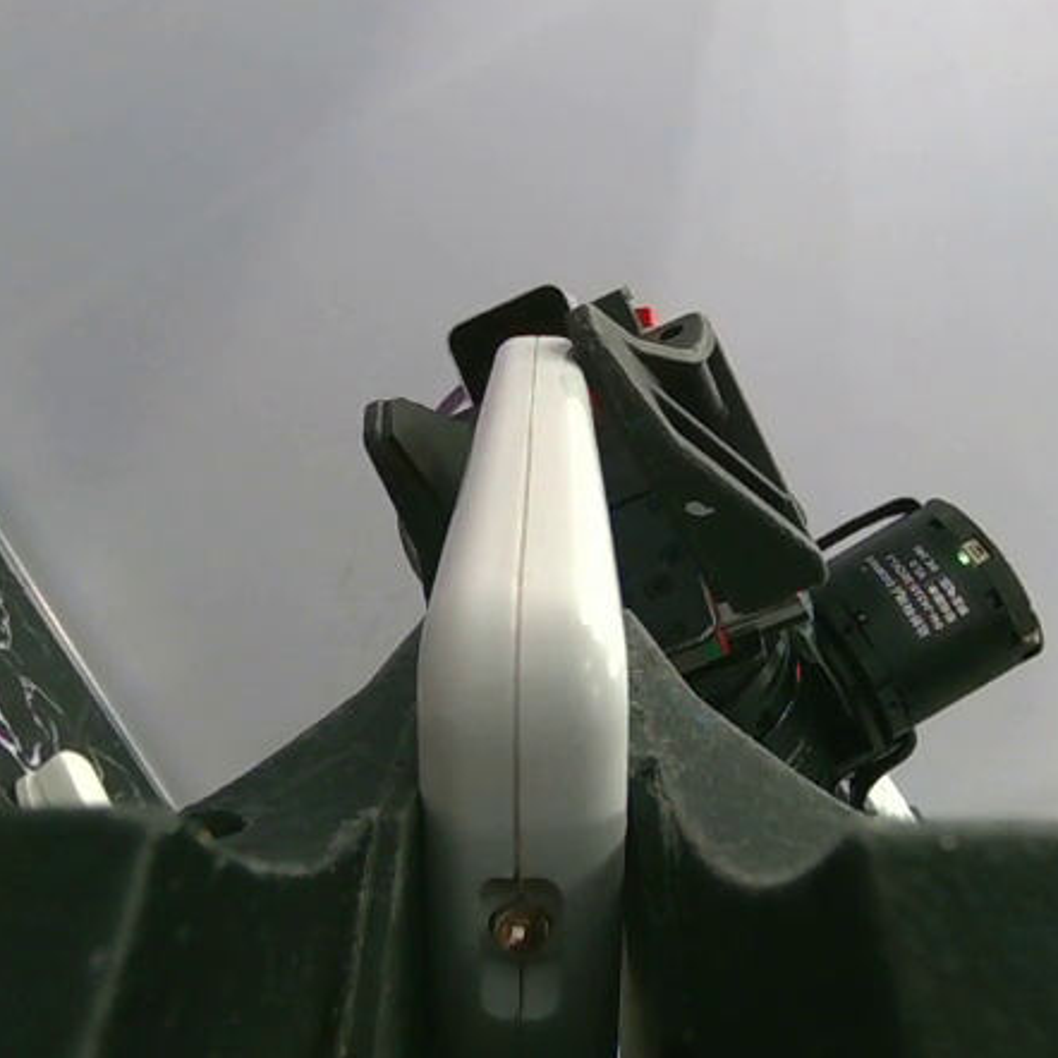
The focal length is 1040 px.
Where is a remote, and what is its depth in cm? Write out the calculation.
Pixel: (520, 635)
Edges: (417, 698), (628, 698)
Size in pixels = 628 − 417 = 211 px
Actual size ≈ 1.7 cm
Depth = focal length × actual size / size in pixels = 1040 × 1.7 / 211 = 8.4 cm
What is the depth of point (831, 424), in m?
0.826
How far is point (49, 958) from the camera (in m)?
0.035
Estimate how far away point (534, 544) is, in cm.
9.4
